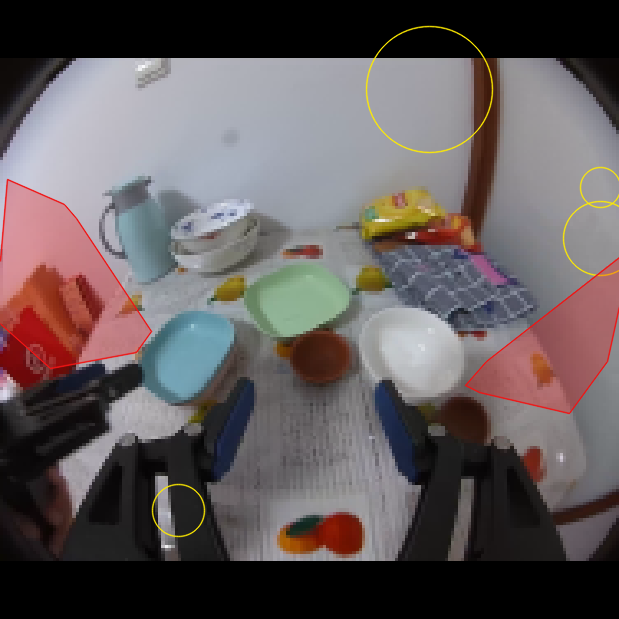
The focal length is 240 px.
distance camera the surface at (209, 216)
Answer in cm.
48.4 cm
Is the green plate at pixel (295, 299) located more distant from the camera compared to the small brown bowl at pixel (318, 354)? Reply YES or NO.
YES
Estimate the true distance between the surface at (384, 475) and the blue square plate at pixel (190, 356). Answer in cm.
28.8 cm
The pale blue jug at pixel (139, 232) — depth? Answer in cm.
37.8 cm
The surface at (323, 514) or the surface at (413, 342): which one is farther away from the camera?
the surface at (413, 342)
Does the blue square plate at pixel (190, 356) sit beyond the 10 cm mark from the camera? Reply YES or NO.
YES
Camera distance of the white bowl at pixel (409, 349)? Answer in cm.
28.6 cm
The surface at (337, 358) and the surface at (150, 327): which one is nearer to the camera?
the surface at (337, 358)
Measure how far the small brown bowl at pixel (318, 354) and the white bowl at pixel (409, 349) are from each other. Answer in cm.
11.6 cm
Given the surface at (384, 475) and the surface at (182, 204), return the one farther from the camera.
the surface at (182, 204)
